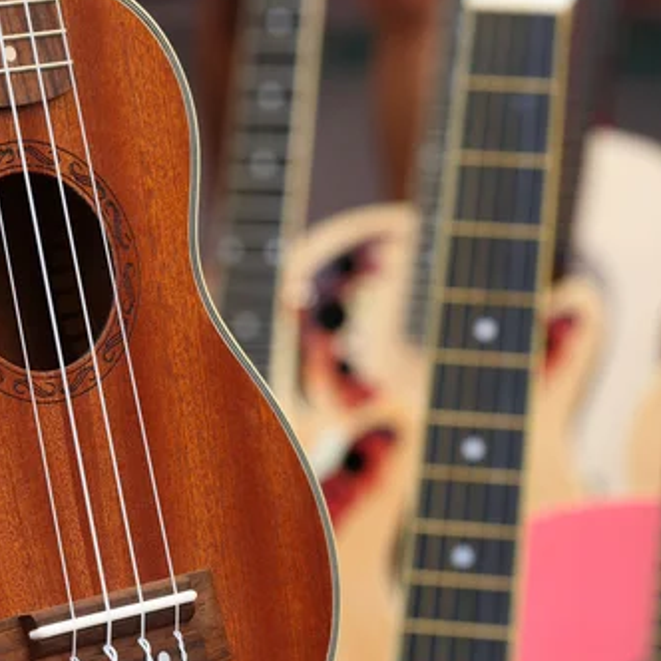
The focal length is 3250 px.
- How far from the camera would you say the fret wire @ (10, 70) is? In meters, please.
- The depth is 1.108 m.
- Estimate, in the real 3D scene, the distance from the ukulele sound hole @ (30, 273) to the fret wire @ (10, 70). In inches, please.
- It's about 2.9 in.
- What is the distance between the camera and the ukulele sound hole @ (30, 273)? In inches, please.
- The depth is 44.6 in.
